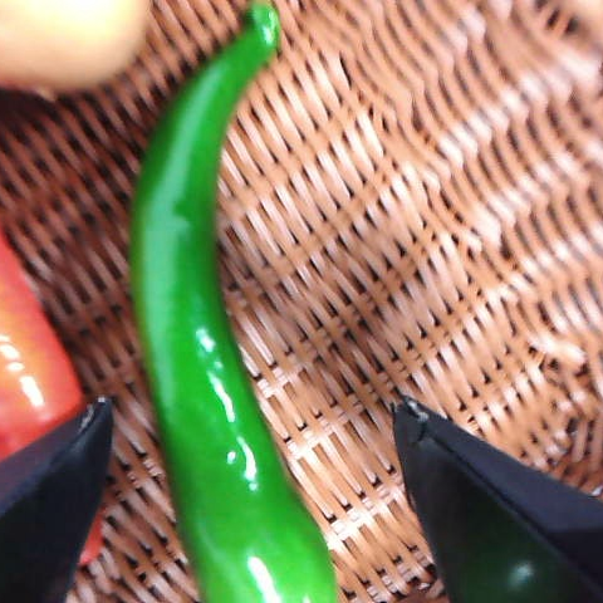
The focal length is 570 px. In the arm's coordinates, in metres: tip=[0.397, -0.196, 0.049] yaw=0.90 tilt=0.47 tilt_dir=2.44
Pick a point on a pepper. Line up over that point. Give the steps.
Pepper: pixel (190, 341)
Spot straight below the gripper: (255, 415)
Offset right in the picture: about -0.016 m
Offset up in the picture: about 0.018 m
Picture right, in the arm's axes = (cos(yaw), sin(yaw)) = (cos(0.90), sin(0.90)) = (0.622, 0.783)
Picture up, in the arm's axes = (-sin(yaw), cos(yaw)) = (-0.783, 0.622)
Move = offset right * picture right + offset up * picture up = -0.016 * (0.622, 0.783) + 0.018 * (-0.783, 0.622) = (-0.024, -0.001) m
Goal = tip + move = (0.397, -0.196) + (-0.024, -0.001) = (0.373, -0.197) m
Distance to move = sqrt((-0.024)^2 + (-0.001)^2) = 0.024 m
Lined up before moving (within 0.02 m)? 0.024 >= 0.02, so no
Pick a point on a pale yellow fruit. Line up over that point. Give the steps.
Pale yellow fruit: pixel (34, 30)
Spot straight below the gripper: (255, 415)
Offset right in the picture: about -0.048 m
Offset up in the picture: about 0.086 m
Picture right, in the arm's axes = (cos(yaw), sin(yaw)) = (cos(0.90), sin(0.90)) = (0.622, 0.783)
Picture up, in the arm's axes = (-sin(yaw), cos(yaw)) = (-0.783, 0.622)
Move = offset right * picture right + offset up * picture up = -0.048 * (0.622, 0.783) + 0.086 * (-0.783, 0.622) = (-0.097, 0.016) m
Goal = tip + move = (0.397, -0.196) + (-0.097, 0.016) = (0.300, -0.180) m
Distance to move = sqrt((-0.097)^2 + 0.016^2) = 0.098 m
Lined up before moving (within 0.02 m)? 0.098 >= 0.02, so no
